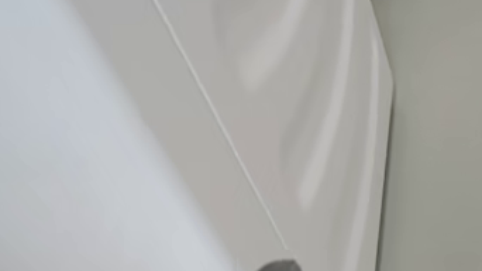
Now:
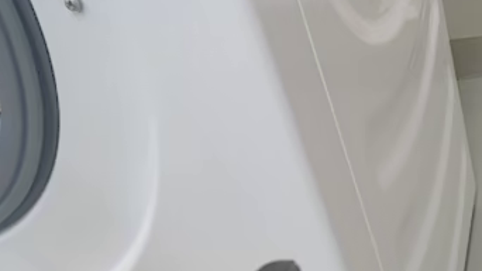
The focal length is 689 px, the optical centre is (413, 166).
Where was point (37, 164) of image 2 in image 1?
out of view
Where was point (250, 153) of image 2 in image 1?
[16, 51]
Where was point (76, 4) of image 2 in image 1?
out of view
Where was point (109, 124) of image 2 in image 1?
out of view
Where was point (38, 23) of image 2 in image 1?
out of view
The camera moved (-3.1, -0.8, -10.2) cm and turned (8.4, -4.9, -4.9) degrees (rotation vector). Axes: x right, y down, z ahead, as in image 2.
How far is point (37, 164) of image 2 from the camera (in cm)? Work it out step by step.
In image 1: out of view, so can't triangulate
Depth by eye ≈ 40.8 cm
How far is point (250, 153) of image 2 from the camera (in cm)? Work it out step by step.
In image 1: (16, 51)
Lens distortion: small
With the camera's turn undone = (16, 51) rotated by (-8.4, 4.9, 4.9) degrees = (103, 127)
Shift in x = 103 - 250 = -147 px
Pixels from centre = 103 - 413 = -310 px
Depth = (focal length × move right - pixels from centre × move ahead) / shift = (689 × (-3.1) - (-310) × (-10.2)) / (-147) = (-2135.9 - 3162) / (-147) = -5297.9 / (-147) = 36.0 cm
